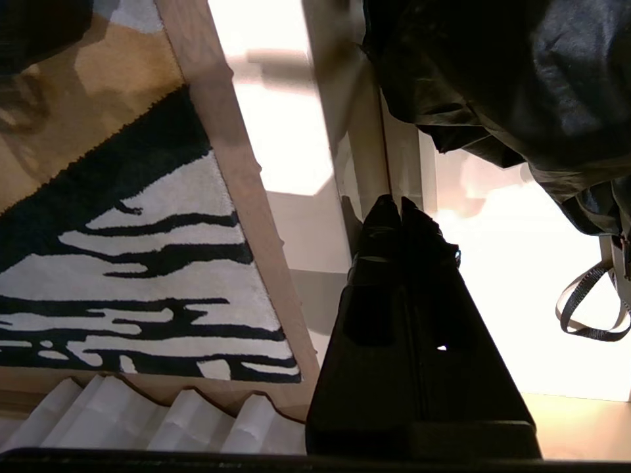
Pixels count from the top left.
<question>Looking at this photo, is pixel x=102, y=280 or pixel x=118, y=129 farther from where the picture was taken?</question>
<answer>Pixel x=102, y=280</answer>
<question>Give me the range from the camera to pixel x=141, y=244.</question>
<answer>~0.755 m</answer>
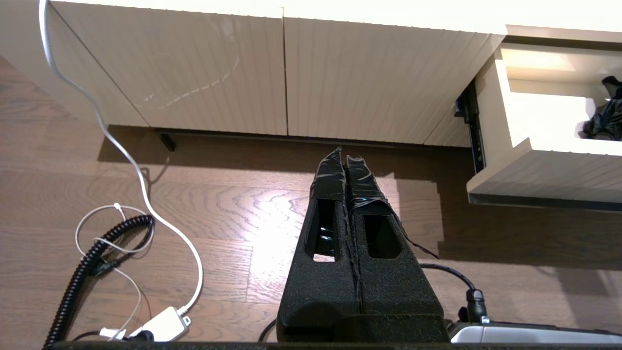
<question>Looking at this photo, is pixel x=247, y=199 or pixel x=481, y=89 farther from where the picture was taken?</question>
<answer>Pixel x=247, y=199</answer>
<question>Give me the range from the camera to pixel x=591, y=169.</question>
<answer>~0.400 m</answer>
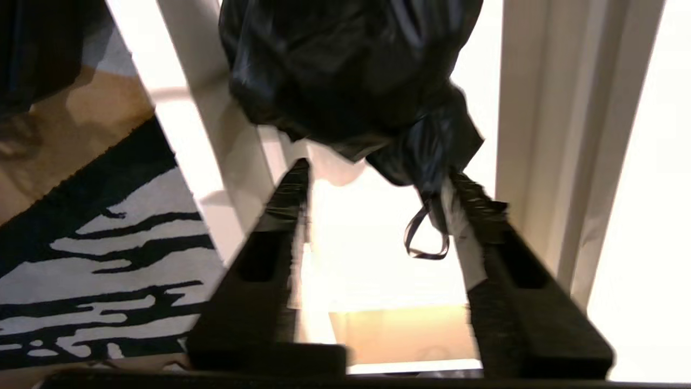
<question>Looking at this photo, is pixel x=69, y=295 or pixel x=398, y=22 farther from where the picture was taken?</question>
<answer>Pixel x=69, y=295</answer>
<question>Give me the range from the camera to pixel x=60, y=55.</question>
<answer>~0.447 m</answer>
